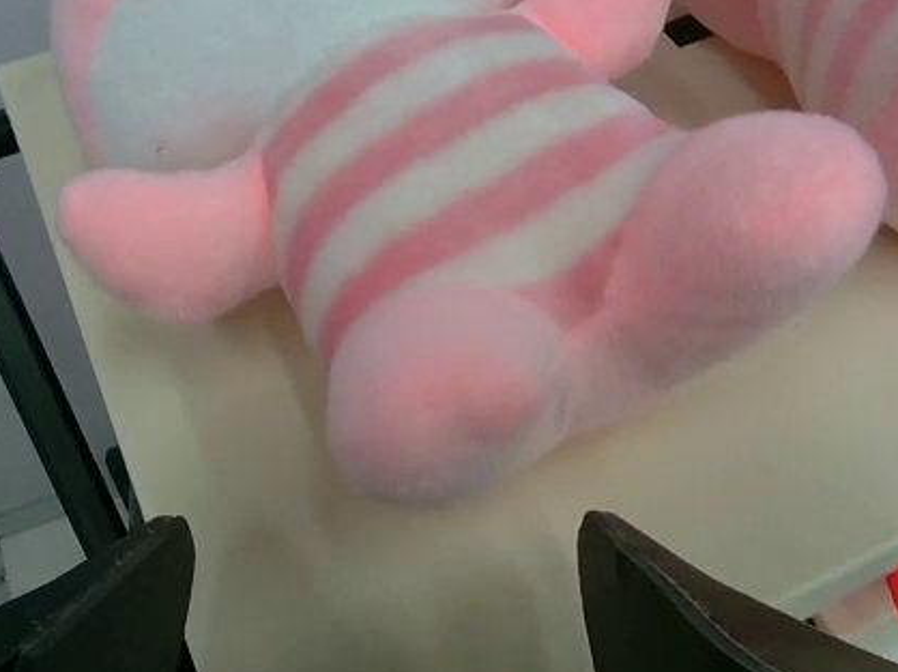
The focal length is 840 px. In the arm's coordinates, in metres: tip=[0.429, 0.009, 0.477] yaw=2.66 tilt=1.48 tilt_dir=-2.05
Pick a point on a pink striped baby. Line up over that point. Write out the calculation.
Pink striped baby: at (344, 110)
Where the gripper would land: (381, 536)
Offset right in the picture ~ -0.004 m
Offset up in the picture ~ 0.066 m
Picture right, in the arm's axes = (cos(yaw), sin(yaw)) = (cos(2.66), sin(2.66)) = (-0.886, 0.463)
Picture up, in the arm's axes = (-sin(yaw), cos(yaw)) = (-0.463, -0.886)
Move = offset right * picture right + offset up * picture up = -0.004 * (-0.886, 0.463) + 0.066 * (-0.463, -0.886) = (-0.027, -0.060) m
Target = tip + move = (0.429, 0.009) + (-0.027, -0.060) = (0.402, -0.051) m
Distance to move = sqrt((-0.027)**2 + (-0.060)**2) = 0.066 m
Lined up already (within 0.02 m)? 0.066 >= 0.02, so no
